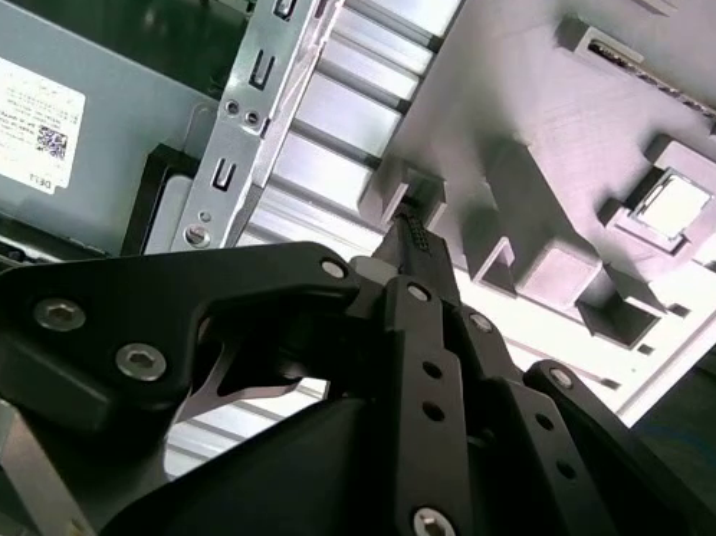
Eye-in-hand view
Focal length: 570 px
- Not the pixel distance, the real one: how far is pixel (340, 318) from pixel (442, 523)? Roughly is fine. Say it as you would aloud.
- Fifty-three millimetres.
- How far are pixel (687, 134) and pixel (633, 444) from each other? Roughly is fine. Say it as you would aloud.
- Three hundred millimetres.
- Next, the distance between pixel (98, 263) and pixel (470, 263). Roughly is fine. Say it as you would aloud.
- Three hundred two millimetres.
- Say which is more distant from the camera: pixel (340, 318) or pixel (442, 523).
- Pixel (340, 318).
